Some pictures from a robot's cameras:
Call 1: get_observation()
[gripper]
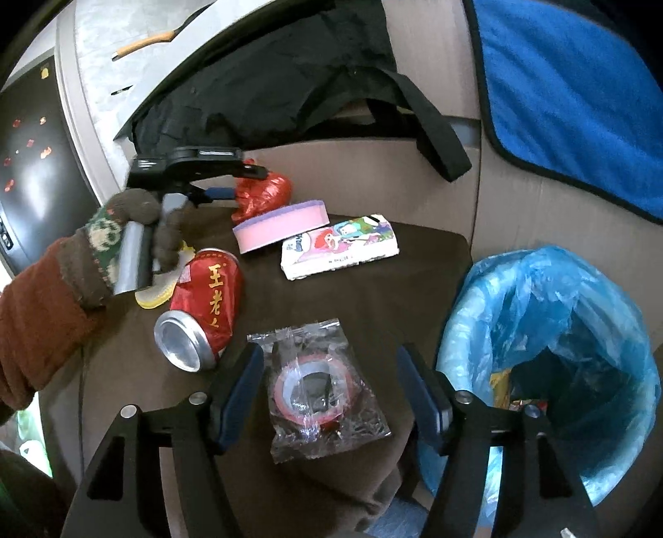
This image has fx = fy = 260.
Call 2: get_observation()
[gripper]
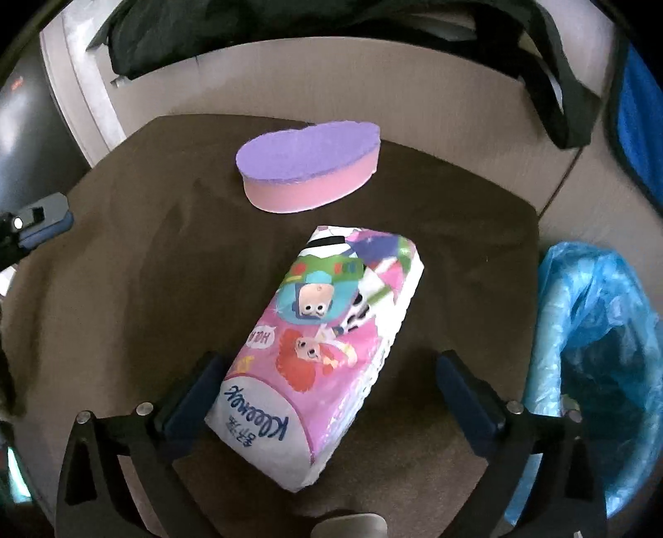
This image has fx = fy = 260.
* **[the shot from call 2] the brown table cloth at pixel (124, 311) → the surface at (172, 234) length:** 0.065 meters.
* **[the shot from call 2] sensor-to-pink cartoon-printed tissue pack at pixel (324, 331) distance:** 0.092 meters.
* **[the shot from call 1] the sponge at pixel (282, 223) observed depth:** 0.251 meters.
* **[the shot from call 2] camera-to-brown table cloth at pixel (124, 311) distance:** 0.126 meters.
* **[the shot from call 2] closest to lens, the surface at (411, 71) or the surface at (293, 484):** The surface at (293, 484).
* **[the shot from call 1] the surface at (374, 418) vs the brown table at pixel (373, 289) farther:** The brown table at pixel (373, 289).
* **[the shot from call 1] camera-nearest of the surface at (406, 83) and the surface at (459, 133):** The surface at (406, 83).
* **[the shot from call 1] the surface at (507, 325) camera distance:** 0.196 meters.
